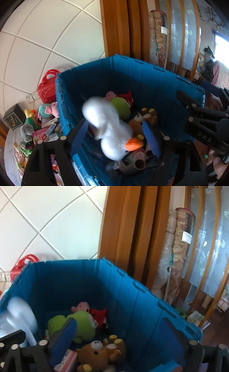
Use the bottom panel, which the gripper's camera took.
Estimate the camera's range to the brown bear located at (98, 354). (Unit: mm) 301 mm.
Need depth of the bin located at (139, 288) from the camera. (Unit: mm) 333 mm.
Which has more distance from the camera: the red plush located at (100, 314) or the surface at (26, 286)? The red plush located at (100, 314).
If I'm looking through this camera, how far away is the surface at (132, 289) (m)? 0.360 m.
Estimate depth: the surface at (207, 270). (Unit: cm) 83.1 cm.
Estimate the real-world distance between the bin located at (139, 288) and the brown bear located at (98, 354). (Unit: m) 0.248 m.
